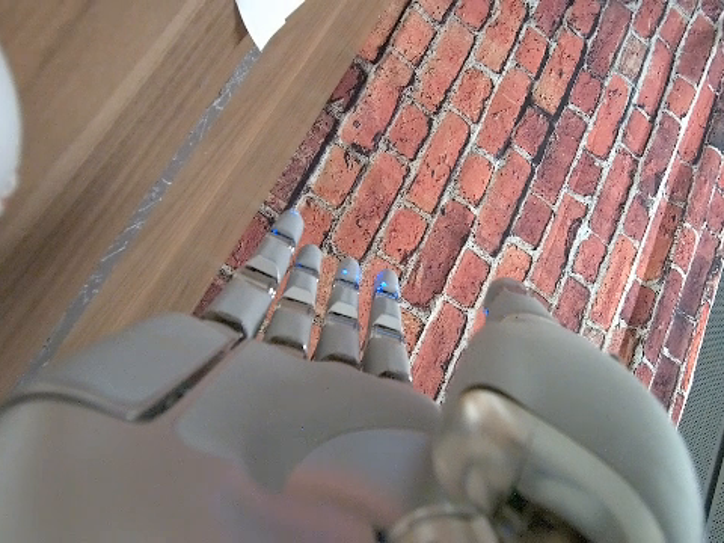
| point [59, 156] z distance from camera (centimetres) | 16.7 |
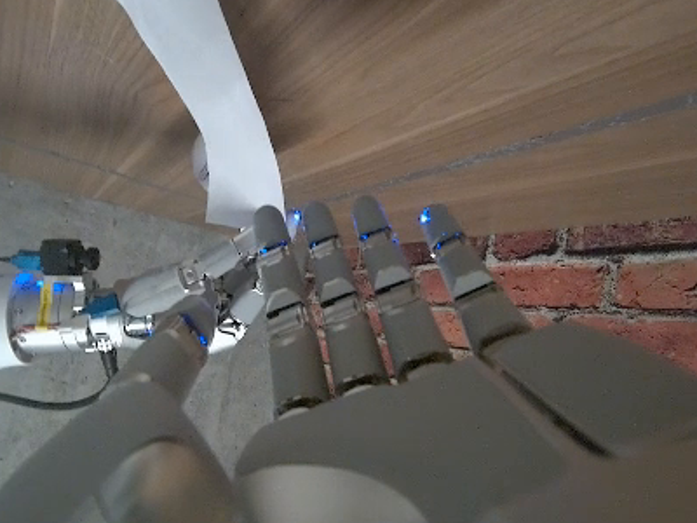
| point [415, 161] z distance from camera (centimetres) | 43.0 |
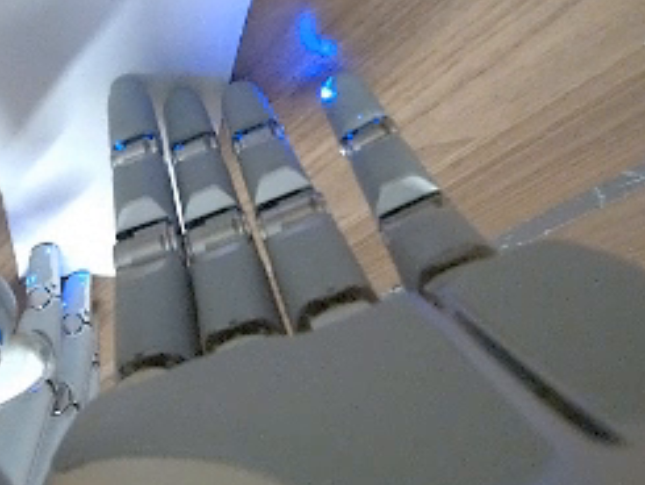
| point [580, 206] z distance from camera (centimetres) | 29.7 |
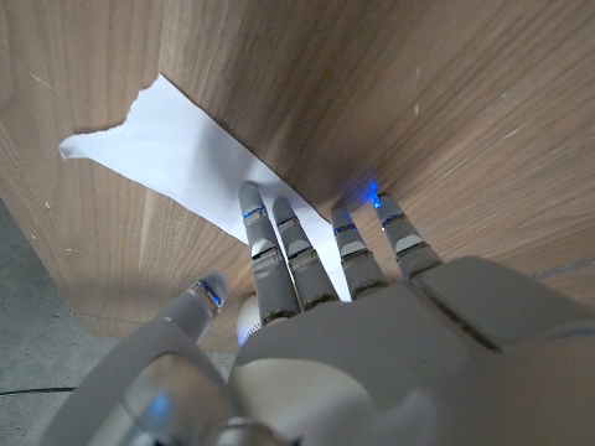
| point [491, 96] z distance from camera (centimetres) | 11.2 |
